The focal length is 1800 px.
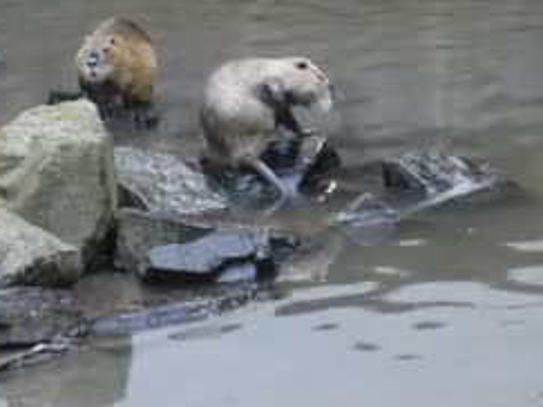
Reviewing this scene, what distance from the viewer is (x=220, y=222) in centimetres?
724

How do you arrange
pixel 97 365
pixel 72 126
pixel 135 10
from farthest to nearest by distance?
1. pixel 135 10
2. pixel 72 126
3. pixel 97 365

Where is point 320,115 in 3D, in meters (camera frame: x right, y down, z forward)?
(0.23, -0.42, 8.53)

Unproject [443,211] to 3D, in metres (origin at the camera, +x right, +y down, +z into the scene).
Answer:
(0.68, 0.03, 7.19)

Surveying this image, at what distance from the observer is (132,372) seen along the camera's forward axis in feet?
18.6

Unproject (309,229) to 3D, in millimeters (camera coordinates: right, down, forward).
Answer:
(151, 102, 7175)

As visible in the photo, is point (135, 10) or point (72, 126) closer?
point (72, 126)

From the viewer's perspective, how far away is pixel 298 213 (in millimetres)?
7439

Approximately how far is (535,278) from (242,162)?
2035 millimetres

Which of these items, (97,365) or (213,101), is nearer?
(97,365)

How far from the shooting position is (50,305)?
240 inches

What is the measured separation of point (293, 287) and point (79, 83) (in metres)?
3.57

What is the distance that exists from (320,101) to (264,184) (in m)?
0.55

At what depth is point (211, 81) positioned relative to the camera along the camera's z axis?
8.22 meters

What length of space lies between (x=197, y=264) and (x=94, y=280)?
44 cm

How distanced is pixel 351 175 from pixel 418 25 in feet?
11.8

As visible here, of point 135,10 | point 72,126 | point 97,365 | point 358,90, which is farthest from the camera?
point 135,10

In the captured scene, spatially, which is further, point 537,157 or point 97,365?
point 537,157

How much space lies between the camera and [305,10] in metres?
12.3

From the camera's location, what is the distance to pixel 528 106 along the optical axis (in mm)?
8884

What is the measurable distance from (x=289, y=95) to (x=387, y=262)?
167 cm

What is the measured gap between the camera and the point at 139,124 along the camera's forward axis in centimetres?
924

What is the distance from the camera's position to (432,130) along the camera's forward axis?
853 cm
